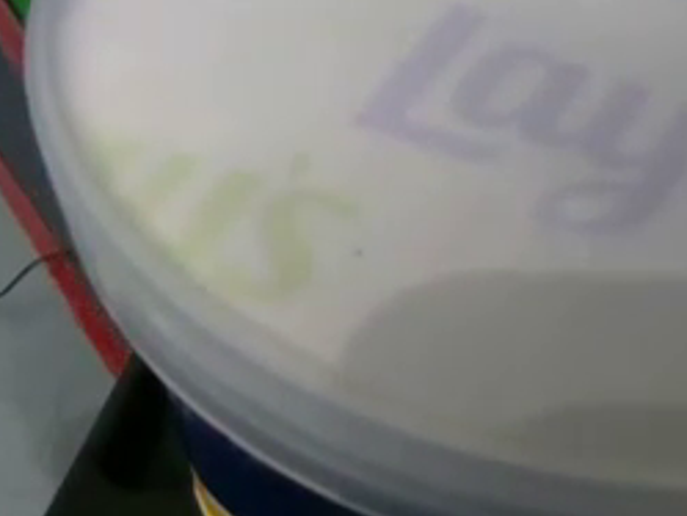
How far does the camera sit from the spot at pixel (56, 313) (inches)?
52.4 inches.
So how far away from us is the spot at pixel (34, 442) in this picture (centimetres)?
124.0 centimetres.
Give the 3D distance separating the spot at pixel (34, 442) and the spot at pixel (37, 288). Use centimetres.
23.7 centimetres.
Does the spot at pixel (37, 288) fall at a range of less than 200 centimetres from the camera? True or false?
True.
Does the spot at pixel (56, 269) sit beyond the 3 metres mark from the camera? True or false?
False.
